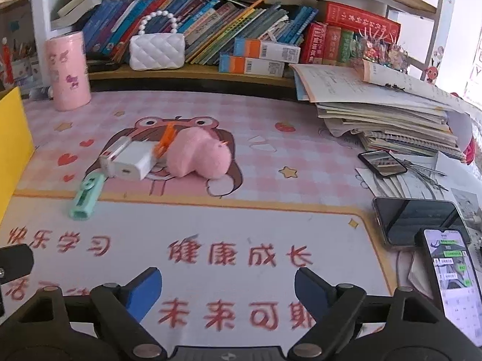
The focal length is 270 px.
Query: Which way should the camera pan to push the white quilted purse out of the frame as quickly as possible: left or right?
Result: right
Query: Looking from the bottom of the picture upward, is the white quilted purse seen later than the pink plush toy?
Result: yes
